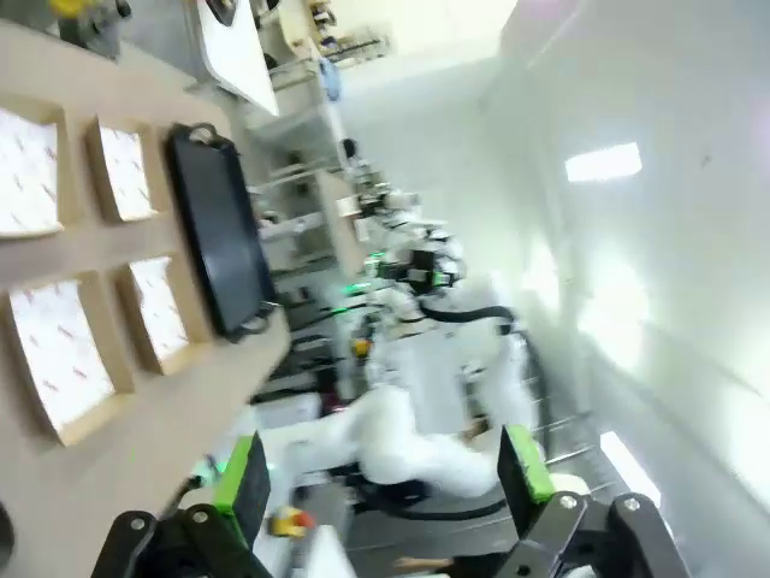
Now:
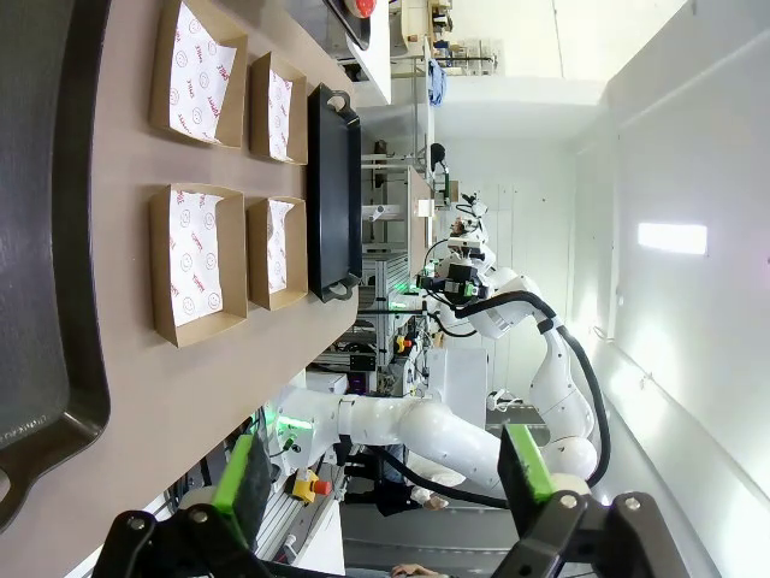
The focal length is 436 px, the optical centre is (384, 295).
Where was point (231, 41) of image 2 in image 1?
[49, 118]
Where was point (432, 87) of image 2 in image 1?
[327, 85]
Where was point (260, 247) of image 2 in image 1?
[136, 316]
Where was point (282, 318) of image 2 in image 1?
[188, 375]
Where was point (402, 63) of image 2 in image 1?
[293, 69]
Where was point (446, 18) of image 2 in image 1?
[327, 13]
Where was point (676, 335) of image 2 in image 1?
[633, 260]
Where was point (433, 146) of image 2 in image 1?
[344, 142]
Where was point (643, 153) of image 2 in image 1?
[552, 92]
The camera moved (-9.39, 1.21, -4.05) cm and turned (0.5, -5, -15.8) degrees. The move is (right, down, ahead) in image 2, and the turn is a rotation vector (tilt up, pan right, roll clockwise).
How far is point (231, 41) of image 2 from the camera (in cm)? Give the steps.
In image 1: (49, 118)
Lens distortion: too large to triangulate
Estimated depth ≈ 41.9 cm
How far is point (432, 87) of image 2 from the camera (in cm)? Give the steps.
In image 1: (327, 85)
Lens distortion: too large to triangulate
Estimated depth ≈ 328.2 cm
